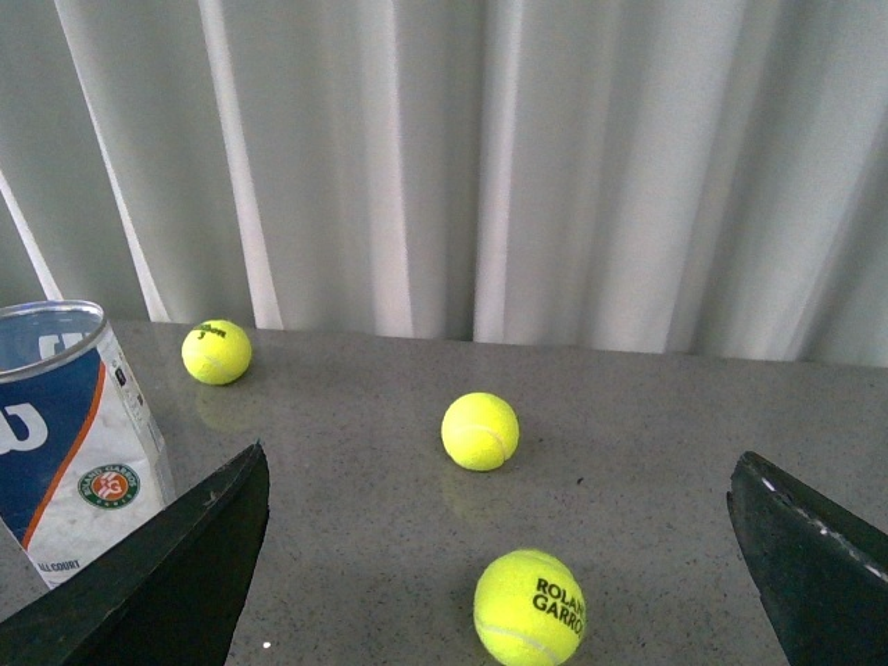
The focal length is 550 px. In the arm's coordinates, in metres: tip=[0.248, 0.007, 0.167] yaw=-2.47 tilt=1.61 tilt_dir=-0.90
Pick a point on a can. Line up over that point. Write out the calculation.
Can: at (68, 436)
Going straight down, the gripper lands: below the image
Offset right in the image ≈ -0.189 m
Offset up in the image ≈ 0.131 m
Image right, in the arm's axes = (cos(yaw), sin(yaw)) = (cos(-2.47), sin(-2.47)) = (-0.783, -0.622)
Image up, in the arm's axes = (-sin(yaw), cos(yaw)) = (0.622, -0.783)
Move = offset right · image right + offset up · image up = -0.189 · (-0.783, -0.622) + 0.131 · (0.622, -0.783) = (0.229, 0.015) m
New position = tip + move = (0.248, 0.007) + (0.229, 0.015) = (0.477, 0.022) m
Length of the move = √(0.229² + 0.015²) = 0.229 m
Lined up before the move (within 0.02 m)? 0.229 ≥ 0.02, so no
